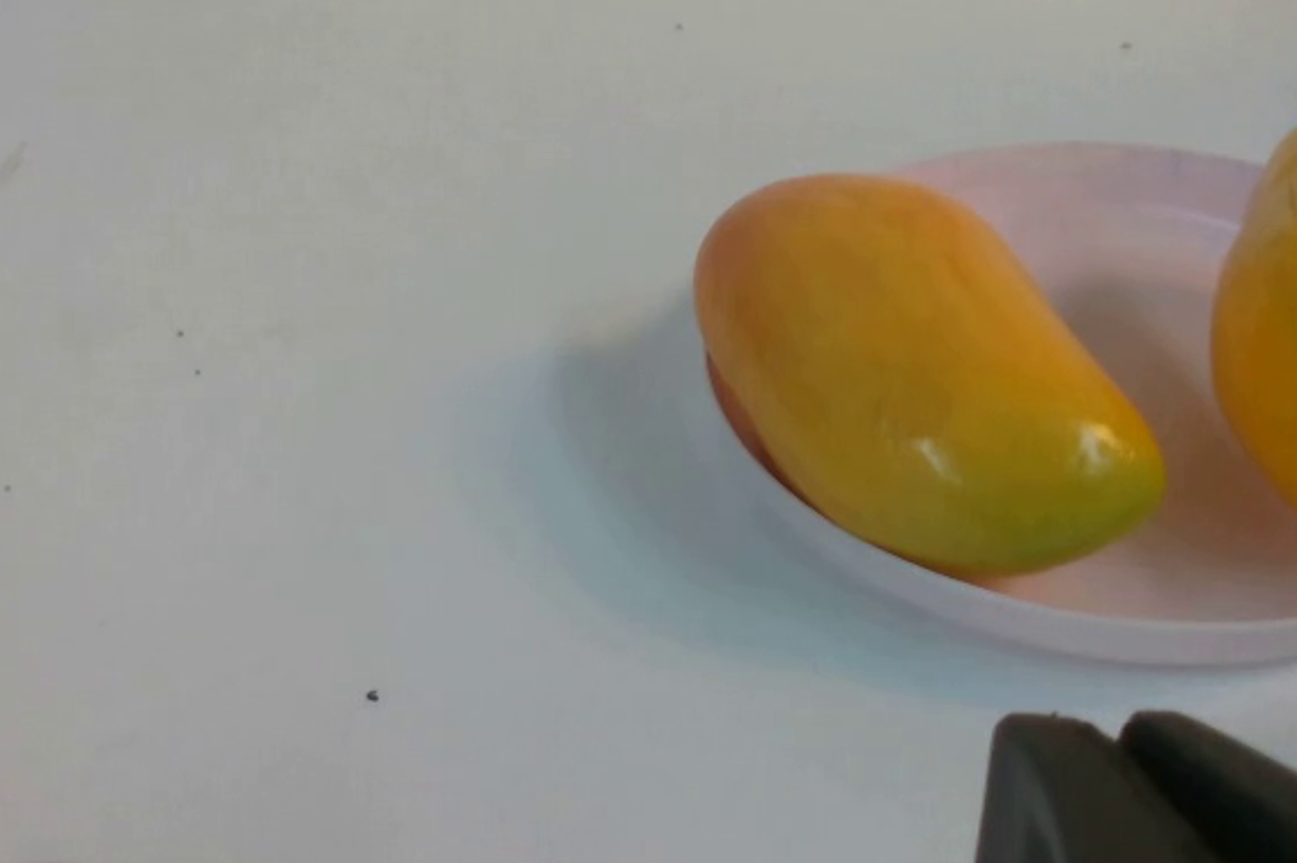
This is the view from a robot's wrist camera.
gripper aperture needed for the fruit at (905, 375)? About 0.064 m across.
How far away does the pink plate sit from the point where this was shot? I'd estimate 0.382 m.
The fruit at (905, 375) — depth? It's 0.266 m away.
